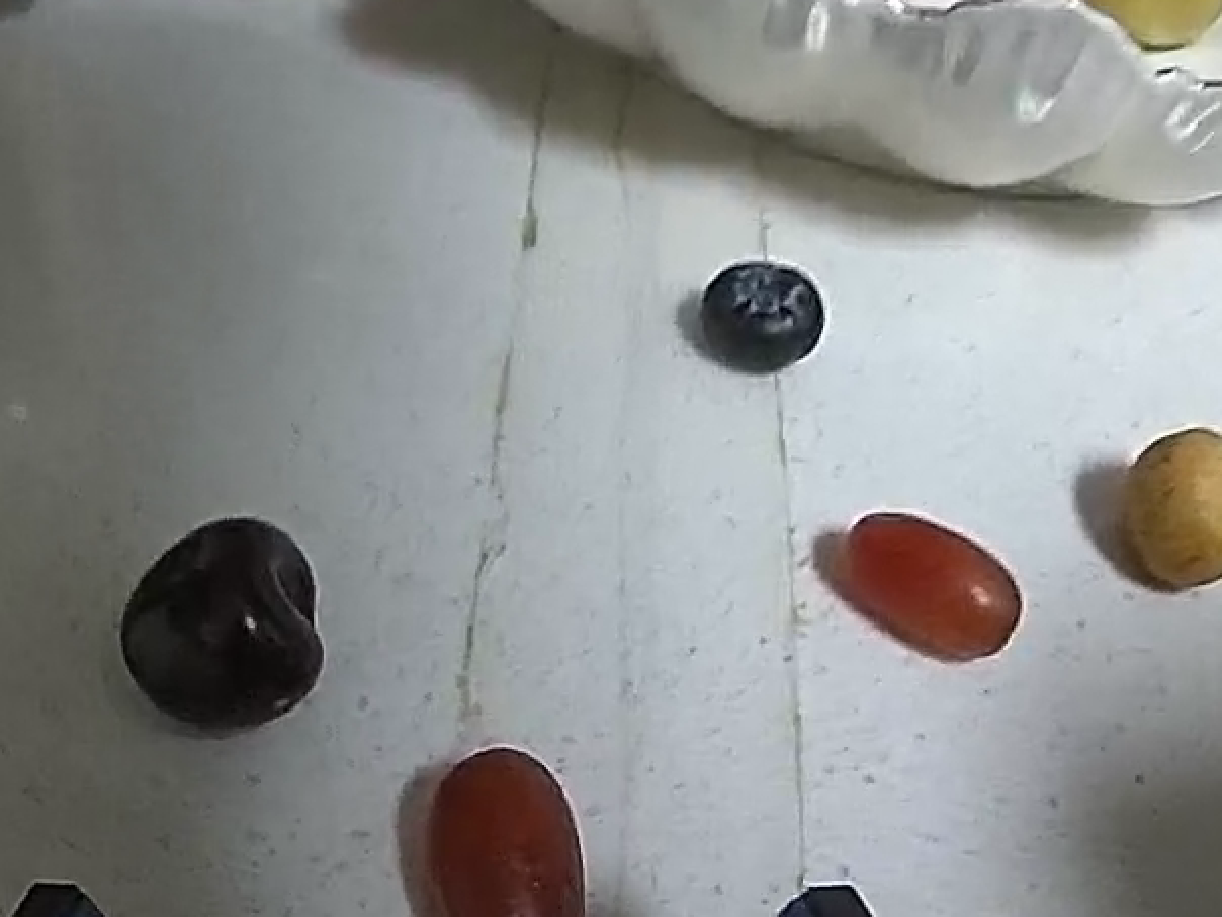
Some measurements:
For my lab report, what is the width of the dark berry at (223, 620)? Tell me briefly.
I'd put it at 2.6 centimeters.

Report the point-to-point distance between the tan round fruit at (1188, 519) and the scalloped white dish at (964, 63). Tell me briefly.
About 8.9 centimeters, straight-line.

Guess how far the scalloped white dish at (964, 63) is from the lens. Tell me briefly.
Around 19.4 centimeters.

